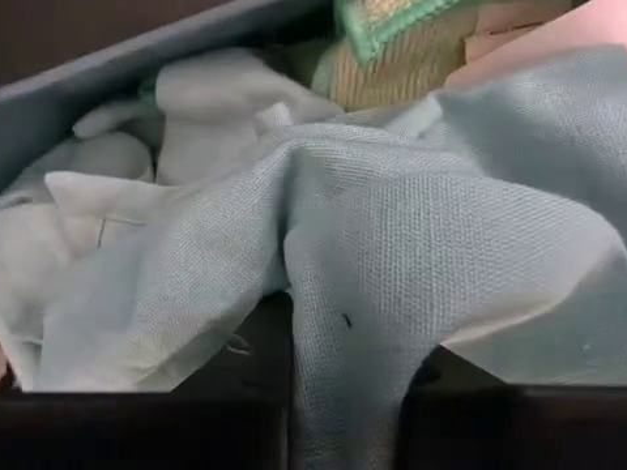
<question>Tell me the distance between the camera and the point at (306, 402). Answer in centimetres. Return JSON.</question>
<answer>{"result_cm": 7.6}</answer>
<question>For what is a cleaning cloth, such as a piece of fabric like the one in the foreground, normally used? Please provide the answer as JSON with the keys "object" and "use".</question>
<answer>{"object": "cleaning cloth", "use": "wiping and drying surfaces"}</answer>
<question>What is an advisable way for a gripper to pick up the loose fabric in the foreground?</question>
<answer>Pinch a raised fold gently.</answer>
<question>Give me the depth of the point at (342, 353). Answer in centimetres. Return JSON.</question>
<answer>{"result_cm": 7.8}</answer>
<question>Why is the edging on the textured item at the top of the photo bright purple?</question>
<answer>It is not purple; the edging is green.</answer>
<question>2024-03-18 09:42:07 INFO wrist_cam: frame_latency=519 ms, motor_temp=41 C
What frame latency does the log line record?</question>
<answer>519 ms</answer>
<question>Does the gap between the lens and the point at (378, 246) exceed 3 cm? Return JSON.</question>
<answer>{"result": true}</answer>
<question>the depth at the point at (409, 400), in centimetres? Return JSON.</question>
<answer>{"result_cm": 6.0}</answer>
